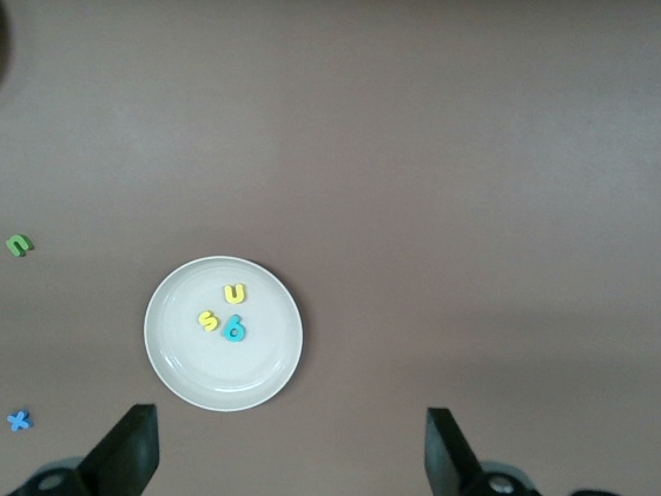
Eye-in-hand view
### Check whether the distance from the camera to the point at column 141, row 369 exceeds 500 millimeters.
yes

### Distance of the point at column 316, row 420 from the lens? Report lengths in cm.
Roughly 59.7 centimeters from the viewpoint.

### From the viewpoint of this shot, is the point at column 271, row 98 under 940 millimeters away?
yes

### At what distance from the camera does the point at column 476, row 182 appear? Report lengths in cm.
The point at column 476, row 182 sits about 56.1 centimeters away.

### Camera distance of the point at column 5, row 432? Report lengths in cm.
Close to 60.9 centimeters.

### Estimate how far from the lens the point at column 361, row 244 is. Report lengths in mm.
Maybe 572 millimeters.

